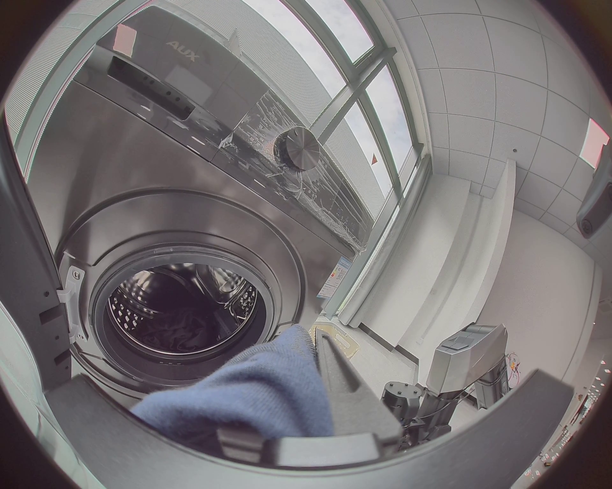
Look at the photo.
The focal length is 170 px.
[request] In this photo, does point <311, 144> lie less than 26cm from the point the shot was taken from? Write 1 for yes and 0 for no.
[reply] 1
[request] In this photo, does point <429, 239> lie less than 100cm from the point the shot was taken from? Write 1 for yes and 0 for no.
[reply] 0
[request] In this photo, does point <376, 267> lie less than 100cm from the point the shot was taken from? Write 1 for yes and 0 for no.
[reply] 0
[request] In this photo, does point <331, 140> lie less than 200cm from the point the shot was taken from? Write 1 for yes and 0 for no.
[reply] 1
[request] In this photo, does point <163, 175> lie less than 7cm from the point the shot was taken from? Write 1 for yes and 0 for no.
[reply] 0
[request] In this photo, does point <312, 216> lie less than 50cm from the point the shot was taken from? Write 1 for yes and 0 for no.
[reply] 1
